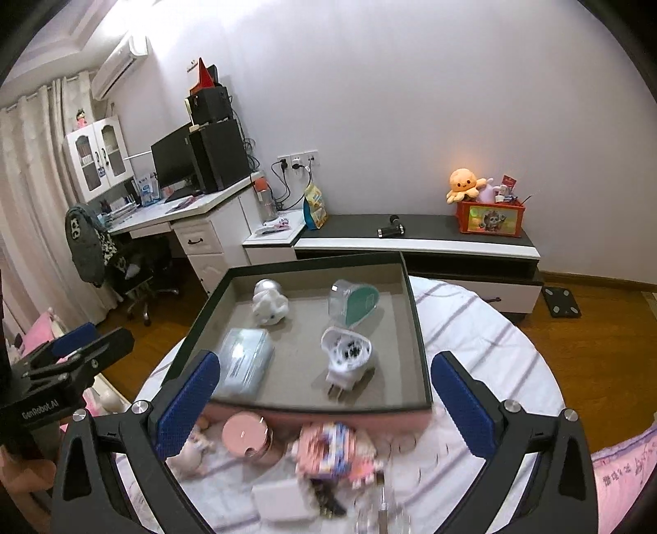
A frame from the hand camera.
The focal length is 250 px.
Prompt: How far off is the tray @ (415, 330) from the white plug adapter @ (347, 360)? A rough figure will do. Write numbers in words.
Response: eight centimetres

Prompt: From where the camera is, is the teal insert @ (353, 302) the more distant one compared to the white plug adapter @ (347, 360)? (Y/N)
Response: Y

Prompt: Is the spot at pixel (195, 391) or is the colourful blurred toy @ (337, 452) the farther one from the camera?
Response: the colourful blurred toy @ (337, 452)

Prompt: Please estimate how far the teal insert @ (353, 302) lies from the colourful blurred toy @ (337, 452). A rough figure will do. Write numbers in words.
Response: eighteen centimetres

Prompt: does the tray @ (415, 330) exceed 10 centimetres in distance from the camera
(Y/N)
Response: Y

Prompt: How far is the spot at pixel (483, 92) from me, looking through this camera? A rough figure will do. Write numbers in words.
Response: seventy-six centimetres

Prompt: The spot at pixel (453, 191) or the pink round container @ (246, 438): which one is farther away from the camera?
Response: the spot at pixel (453, 191)

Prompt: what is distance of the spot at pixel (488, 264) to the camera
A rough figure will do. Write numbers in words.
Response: ninety-four centimetres

